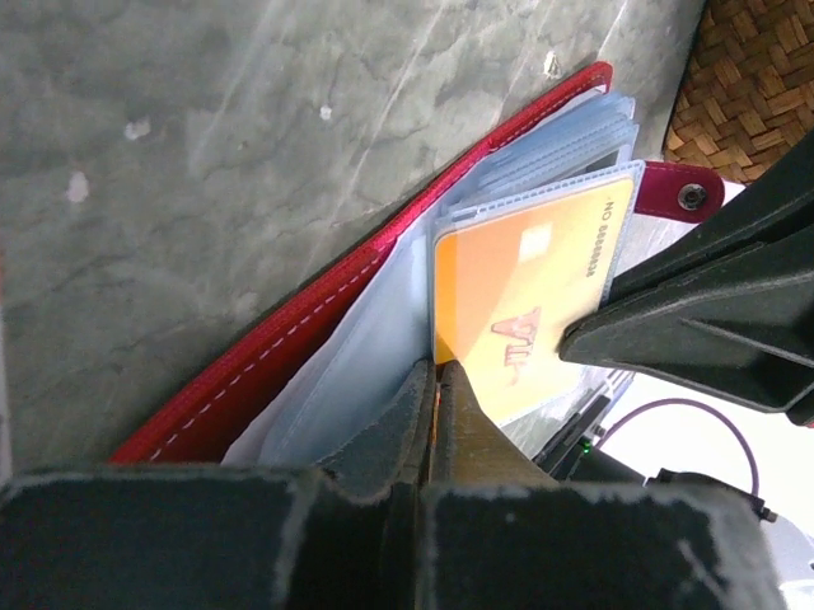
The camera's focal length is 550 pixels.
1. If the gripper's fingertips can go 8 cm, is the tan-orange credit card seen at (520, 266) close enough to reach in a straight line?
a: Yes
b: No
a
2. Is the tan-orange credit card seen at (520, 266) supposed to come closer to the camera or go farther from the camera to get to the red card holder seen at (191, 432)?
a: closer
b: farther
a
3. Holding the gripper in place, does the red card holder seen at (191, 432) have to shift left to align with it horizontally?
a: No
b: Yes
a
